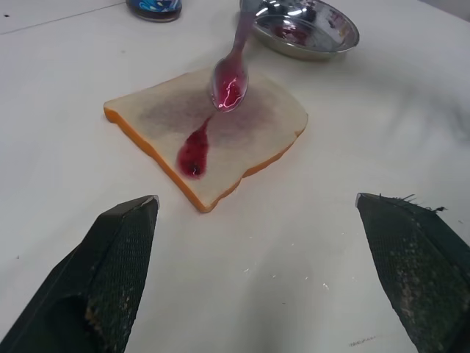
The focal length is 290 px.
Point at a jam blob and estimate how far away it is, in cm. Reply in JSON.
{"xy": [192, 154], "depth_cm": 18.9}
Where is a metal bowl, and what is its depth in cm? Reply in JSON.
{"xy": [308, 25], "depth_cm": 35.9}
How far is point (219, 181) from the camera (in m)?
0.183
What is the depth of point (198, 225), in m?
0.171
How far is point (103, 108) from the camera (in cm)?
20.0
